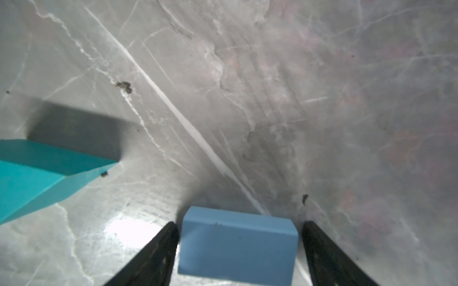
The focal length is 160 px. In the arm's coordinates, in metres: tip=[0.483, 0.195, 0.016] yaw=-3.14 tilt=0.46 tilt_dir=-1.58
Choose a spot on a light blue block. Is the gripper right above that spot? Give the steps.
Light blue block: pixel (237, 245)
Spot straight below the gripper: (240, 233)
Offset right in the image ~ -0.003 m
Offset up in the image ~ 0.004 m
Image right, in the arm's axes = (cos(yaw), sin(yaw)) = (cos(-3.14), sin(-3.14)) = (-1.000, -0.002)
Image up, in the arm's axes = (-sin(yaw), cos(yaw)) = (0.002, -1.000)
Move = offset right * image right + offset up * image up = -0.003 * (-1.000, -0.002) + 0.004 * (0.002, -1.000) = (0.003, -0.004) m
Goal = tip + move = (0.483, 0.195) + (0.003, -0.004) = (0.486, 0.191) m
Distance to move = sqrt(0.003**2 + (-0.004)**2) = 0.005 m
Lined up (within 0.02 m)? 0.005 < 0.02, so yes
